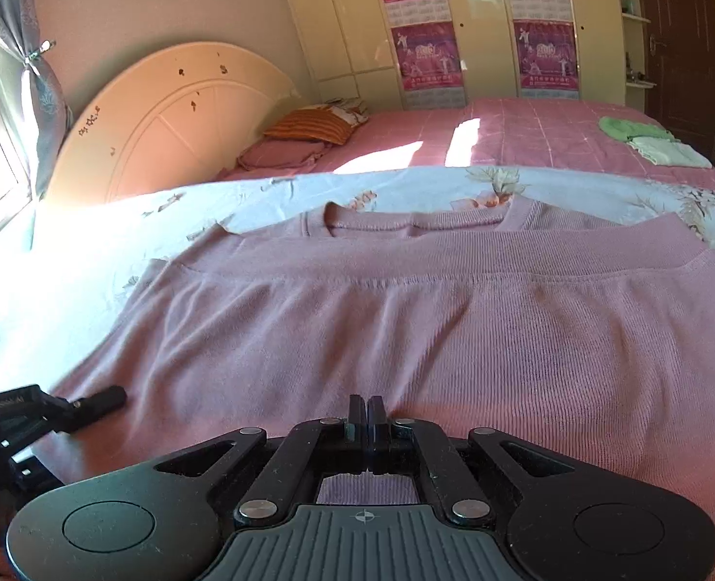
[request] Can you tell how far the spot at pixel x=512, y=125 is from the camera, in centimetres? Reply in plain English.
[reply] Seen from the camera, the spot at pixel x=512, y=125 lies at a depth of 117.1 cm.
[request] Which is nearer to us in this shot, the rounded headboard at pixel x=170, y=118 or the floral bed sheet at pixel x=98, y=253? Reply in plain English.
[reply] Depth-wise, of the rounded headboard at pixel x=170, y=118 and the floral bed sheet at pixel x=98, y=253, the nearer is the floral bed sheet.
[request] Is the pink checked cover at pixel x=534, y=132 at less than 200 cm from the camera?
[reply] Yes
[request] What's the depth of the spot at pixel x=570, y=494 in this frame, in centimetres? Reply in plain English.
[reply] The spot at pixel x=570, y=494 sits 5.2 cm from the camera.
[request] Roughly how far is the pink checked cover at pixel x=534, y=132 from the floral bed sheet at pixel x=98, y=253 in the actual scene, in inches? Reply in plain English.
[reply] The real-world distance between the pink checked cover at pixel x=534, y=132 and the floral bed sheet at pixel x=98, y=253 is approximately 50.8 in.
